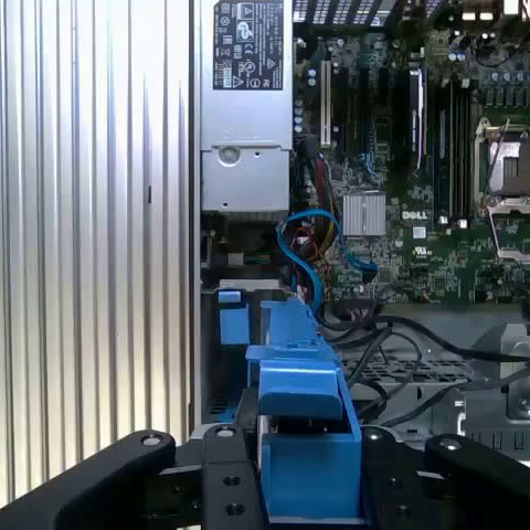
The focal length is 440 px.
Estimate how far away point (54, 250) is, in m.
0.469
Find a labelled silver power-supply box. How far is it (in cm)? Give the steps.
Location: (247, 35)
Edge pixels: (201, 109), (292, 109)
Size in pixels = 292 - 201 = 91 px
Actual size: about 6.4 cm
Depth = focal length * actual size / size in pixels = 440 * 6.4 / 91 = 30.9 cm
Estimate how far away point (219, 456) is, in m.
0.106
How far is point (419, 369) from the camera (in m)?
0.429
